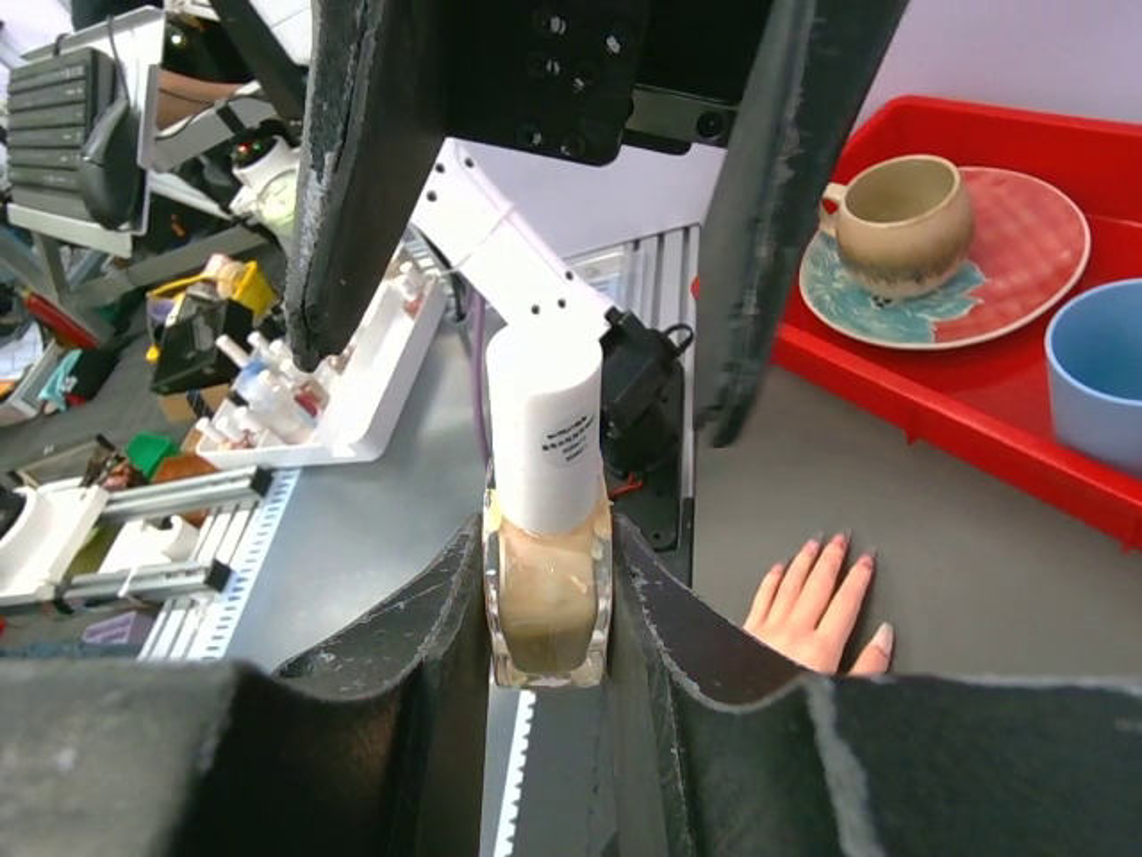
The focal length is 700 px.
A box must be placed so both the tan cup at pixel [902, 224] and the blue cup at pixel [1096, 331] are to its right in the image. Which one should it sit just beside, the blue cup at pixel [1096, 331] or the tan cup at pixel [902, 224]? the tan cup
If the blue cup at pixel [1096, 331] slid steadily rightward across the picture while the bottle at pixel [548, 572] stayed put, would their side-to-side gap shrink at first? no
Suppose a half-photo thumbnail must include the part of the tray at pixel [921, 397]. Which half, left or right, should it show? right
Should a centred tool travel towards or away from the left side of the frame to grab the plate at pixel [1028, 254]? away from
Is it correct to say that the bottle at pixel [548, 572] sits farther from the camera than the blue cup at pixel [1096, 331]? no
